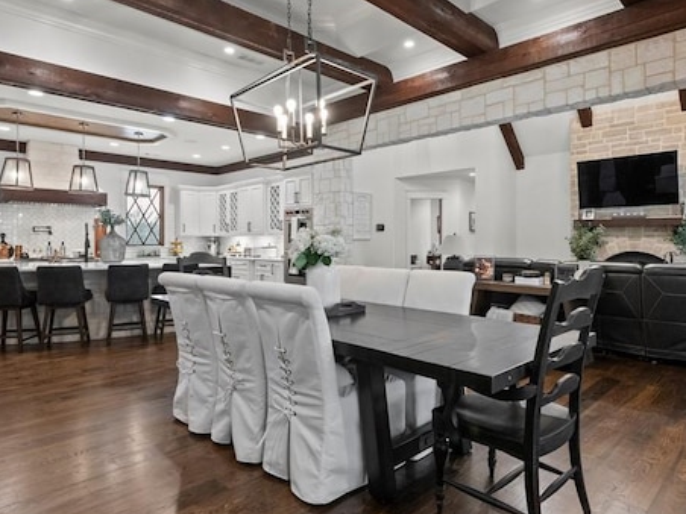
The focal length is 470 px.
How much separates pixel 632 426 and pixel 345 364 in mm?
2023

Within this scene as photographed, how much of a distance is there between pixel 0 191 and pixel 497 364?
8.77m

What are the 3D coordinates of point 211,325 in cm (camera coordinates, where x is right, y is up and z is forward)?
(-76, -39, 277)

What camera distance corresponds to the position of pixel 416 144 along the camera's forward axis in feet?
27.5

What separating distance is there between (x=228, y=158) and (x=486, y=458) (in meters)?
8.26

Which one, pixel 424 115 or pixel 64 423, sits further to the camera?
pixel 424 115

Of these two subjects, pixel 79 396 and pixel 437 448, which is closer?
pixel 437 448

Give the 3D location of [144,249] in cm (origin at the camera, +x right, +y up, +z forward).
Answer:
(-400, 17, 961)

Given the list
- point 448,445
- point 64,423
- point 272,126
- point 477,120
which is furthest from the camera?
point 272,126

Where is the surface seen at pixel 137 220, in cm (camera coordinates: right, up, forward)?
(-416, 76, 961)

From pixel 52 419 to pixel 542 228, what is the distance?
25.0ft

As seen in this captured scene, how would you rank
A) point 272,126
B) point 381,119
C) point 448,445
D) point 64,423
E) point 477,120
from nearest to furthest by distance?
point 448,445 < point 64,423 < point 477,120 < point 381,119 < point 272,126

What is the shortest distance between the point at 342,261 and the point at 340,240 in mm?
4605

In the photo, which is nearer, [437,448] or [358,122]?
[437,448]

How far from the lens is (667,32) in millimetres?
3204

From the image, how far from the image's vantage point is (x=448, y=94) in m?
4.66

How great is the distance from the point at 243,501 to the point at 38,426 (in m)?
1.76

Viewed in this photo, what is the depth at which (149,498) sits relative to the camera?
2263 millimetres

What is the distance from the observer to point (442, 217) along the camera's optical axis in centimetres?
991

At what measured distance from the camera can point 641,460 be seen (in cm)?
251

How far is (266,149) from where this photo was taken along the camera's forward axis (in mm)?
8630

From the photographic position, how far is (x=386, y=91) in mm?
5083

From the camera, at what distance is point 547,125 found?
307 inches
